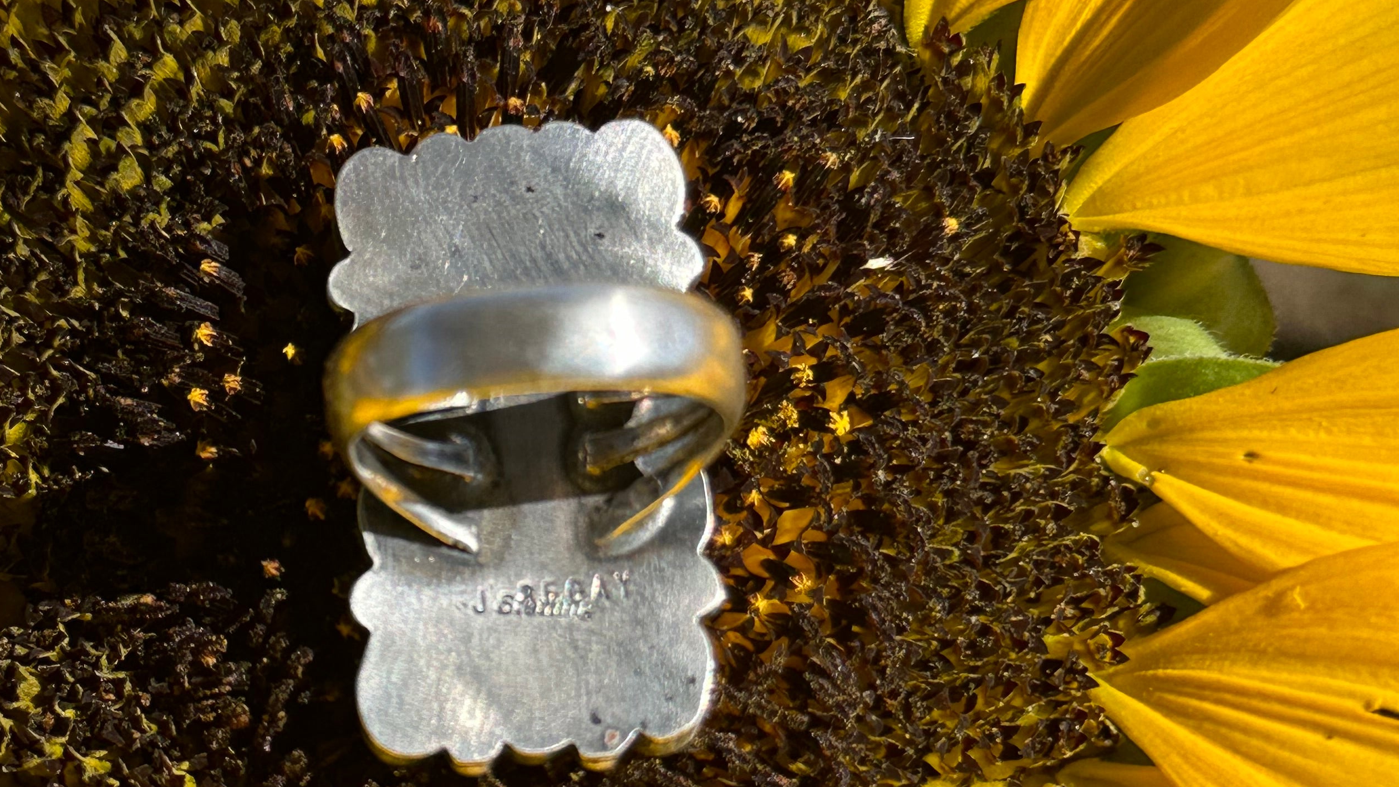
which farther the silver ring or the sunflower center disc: sunflower center disc
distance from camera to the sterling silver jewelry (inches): 6.2
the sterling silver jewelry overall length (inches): 1.3
